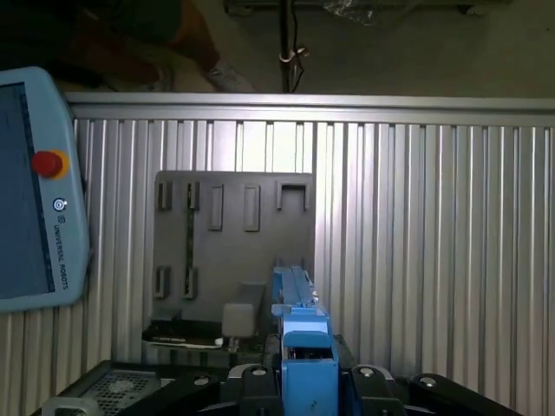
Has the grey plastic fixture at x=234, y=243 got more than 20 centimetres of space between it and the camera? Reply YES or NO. YES
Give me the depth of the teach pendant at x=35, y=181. 41 centimetres from the camera.
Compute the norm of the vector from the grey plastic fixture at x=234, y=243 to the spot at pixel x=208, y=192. Estimated: 7 centimetres.
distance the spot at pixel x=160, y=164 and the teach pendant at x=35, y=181 Looks like 15 centimetres.
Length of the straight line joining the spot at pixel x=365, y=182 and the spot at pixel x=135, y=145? Roughly 30 centimetres.
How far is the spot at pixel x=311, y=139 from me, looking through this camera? Maybe 44 centimetres.
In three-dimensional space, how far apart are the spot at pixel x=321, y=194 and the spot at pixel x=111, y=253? Around 28 centimetres.
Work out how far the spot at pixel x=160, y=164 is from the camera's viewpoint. The spot at pixel x=160, y=164 sits about 44 centimetres away.
